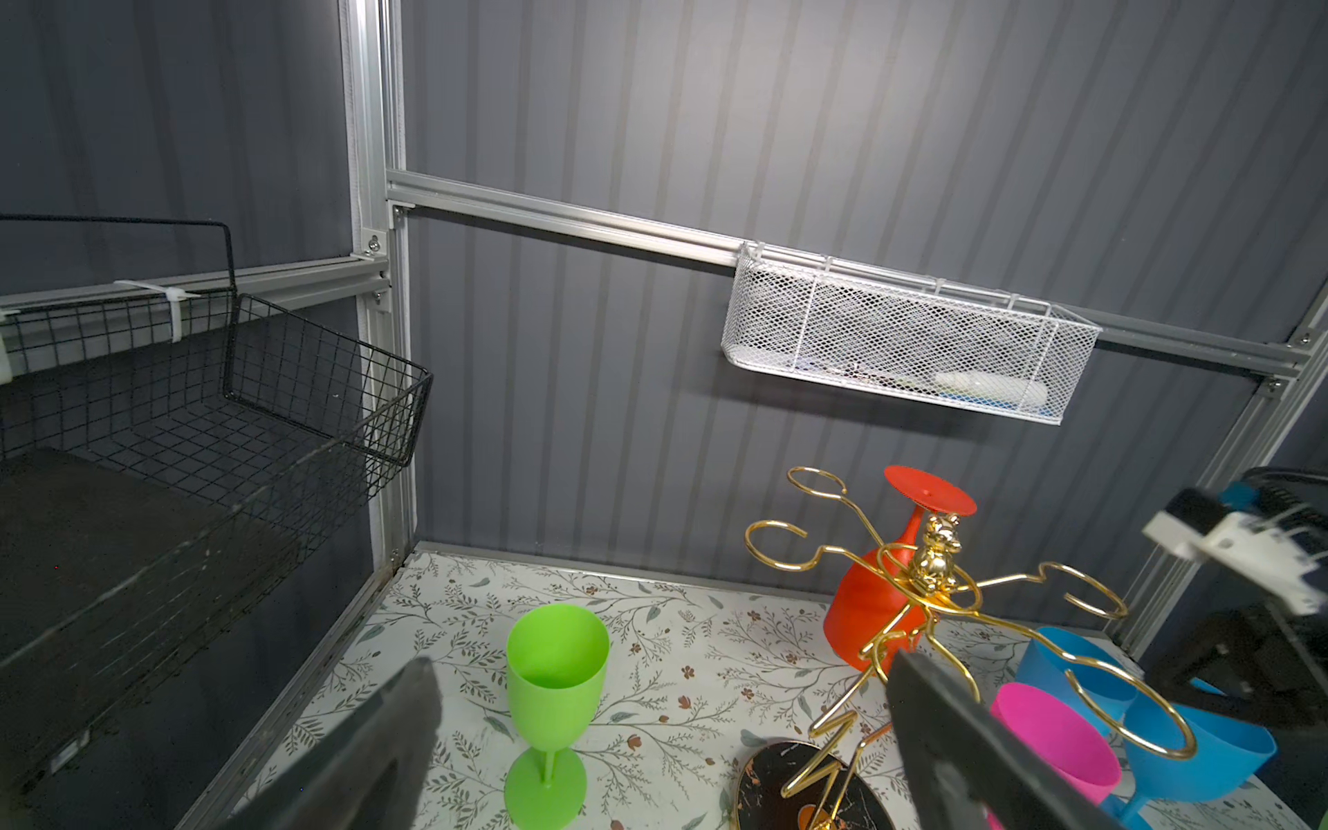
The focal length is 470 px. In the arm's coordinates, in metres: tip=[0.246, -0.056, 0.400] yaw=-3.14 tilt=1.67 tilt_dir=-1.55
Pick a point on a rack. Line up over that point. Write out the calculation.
Rack: pixel (135, 520)
Where the gripper would land: below the picture
Offset right in the picture ≈ -0.263 m
Offset up in the picture ≈ 0.142 m
Picture right, in the arm's axes = (cos(yaw), sin(yaw)) = (cos(-3.14), sin(-3.14)) = (-1.000, -0.002)
Picture up, in the arm's axes = (-sin(yaw), cos(yaw)) = (0.002, -1.000)
Move = offset right · picture right + offset up · picture up = -0.263 · (-1.000, -0.002) + 0.142 · (0.002, -1.000) = (0.263, -0.141) m
Goal = tip + move = (0.246, -0.056) + (0.263, -0.141) = (0.509, -0.197) m
Length of the move = √(0.263² + (-0.141)²) = 0.298 m
Lined up before moving (within 0.02 m)? 0.298 ≥ 0.02, so no
